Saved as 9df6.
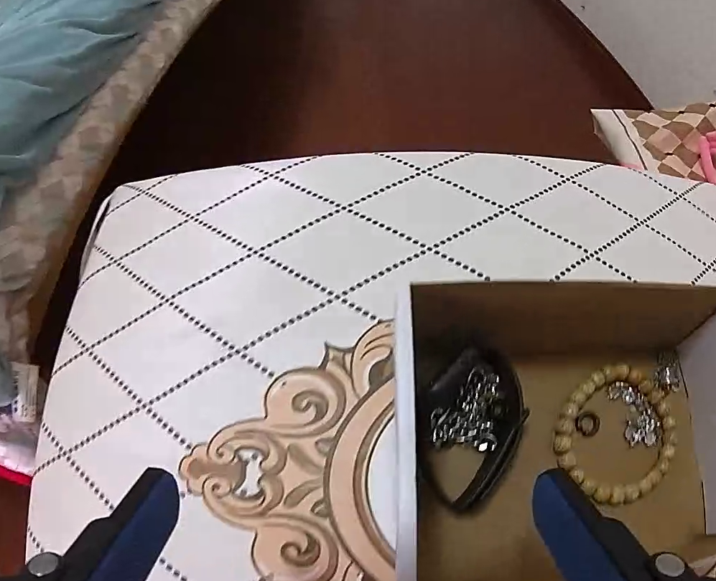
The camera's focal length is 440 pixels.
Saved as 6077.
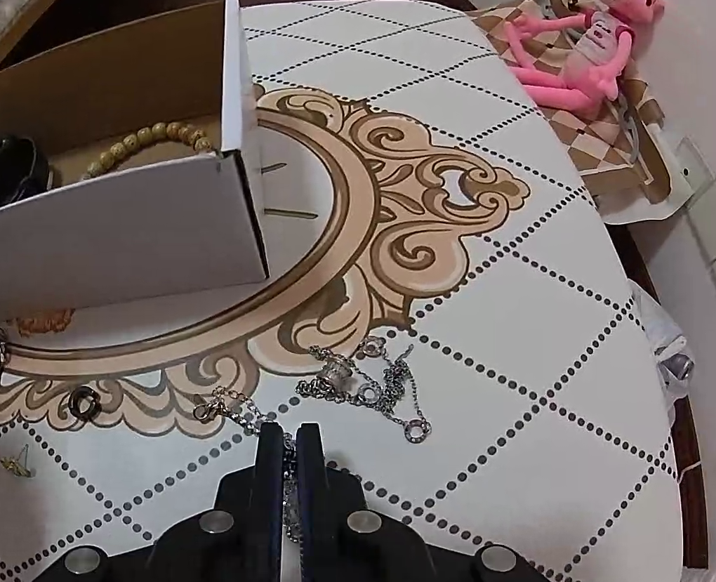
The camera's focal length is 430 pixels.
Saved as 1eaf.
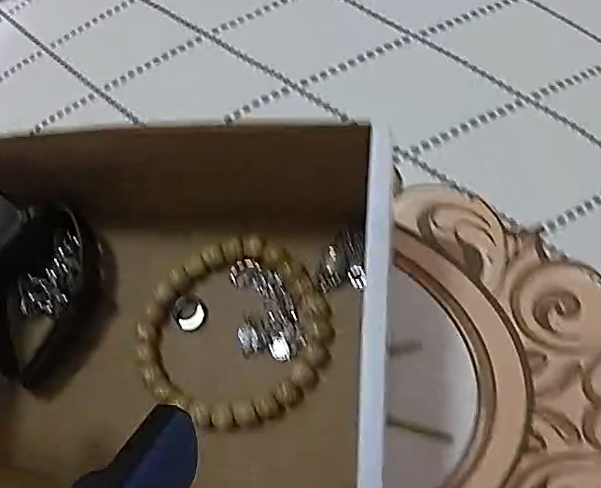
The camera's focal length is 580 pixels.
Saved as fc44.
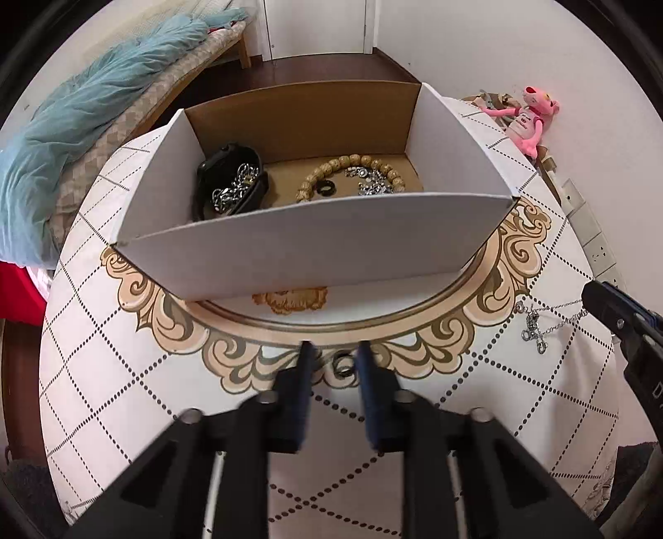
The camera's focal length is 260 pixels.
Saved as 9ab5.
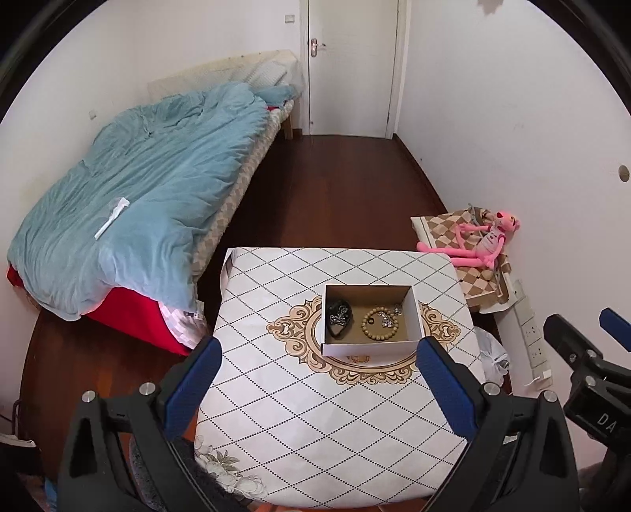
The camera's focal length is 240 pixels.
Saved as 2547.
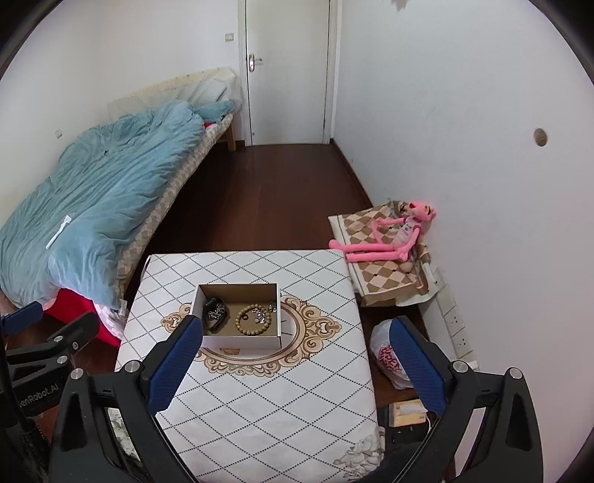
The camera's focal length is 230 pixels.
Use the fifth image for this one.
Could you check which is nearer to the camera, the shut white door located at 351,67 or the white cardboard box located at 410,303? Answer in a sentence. Of the shut white door located at 351,67 and the white cardboard box located at 410,303, nearest the camera position is the white cardboard box.
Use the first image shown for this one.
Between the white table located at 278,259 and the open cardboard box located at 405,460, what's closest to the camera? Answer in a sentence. Comparing the white table located at 278,259 with the open cardboard box located at 405,460, the nearer to the camera is the open cardboard box.
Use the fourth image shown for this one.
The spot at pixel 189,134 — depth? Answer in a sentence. The camera depth at the spot at pixel 189,134 is 13.9 cm.
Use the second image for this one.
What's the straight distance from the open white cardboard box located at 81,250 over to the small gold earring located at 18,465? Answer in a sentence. Taking depth into account, the open white cardboard box located at 81,250 and the small gold earring located at 18,465 are 9.6 cm apart.
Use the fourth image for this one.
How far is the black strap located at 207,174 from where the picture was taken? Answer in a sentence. The estimated depth of the black strap located at 207,174 from the camera is 15.5 cm.
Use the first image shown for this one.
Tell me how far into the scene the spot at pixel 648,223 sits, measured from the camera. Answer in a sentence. Relative to the camera, the spot at pixel 648,223 sits at a depth of 27.3 cm.
